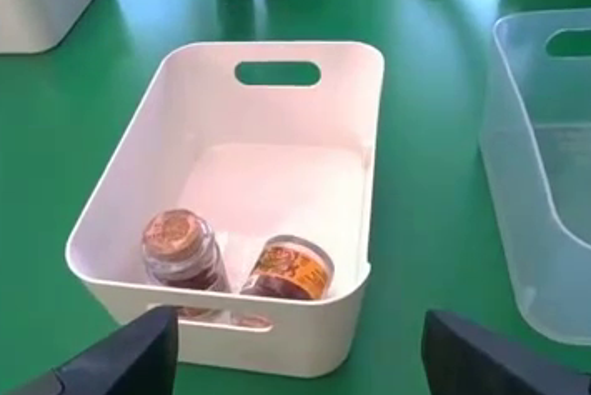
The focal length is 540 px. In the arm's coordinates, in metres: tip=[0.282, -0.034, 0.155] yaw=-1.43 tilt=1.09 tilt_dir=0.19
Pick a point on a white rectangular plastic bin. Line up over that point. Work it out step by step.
White rectangular plastic bin: at (127, 189)
Going straight down, the gripper lands: below the image
Gap right in the image ≈ -0.085 m
Gap up in the image ≈ 0.160 m
Image right, in the arm's axes = (cos(yaw), sin(yaw)) = (cos(-1.43), sin(-1.43)) = (0.140, -0.990)
Image up, in the arm's axes = (-sin(yaw), cos(yaw)) = (0.990, 0.140)
Move = gap right × image right + gap up × image up = -0.085 × (0.140, -0.990) + 0.160 × (0.990, 0.140) = (0.147, 0.107) m
New position = tip + move = (0.282, -0.034) + (0.147, 0.107) = (0.429, 0.073) m
Distance to move = √(0.147² + 0.107²) = 0.182 m
Already lined up (within 0.02 m)? 0.182 ≥ 0.02, so no
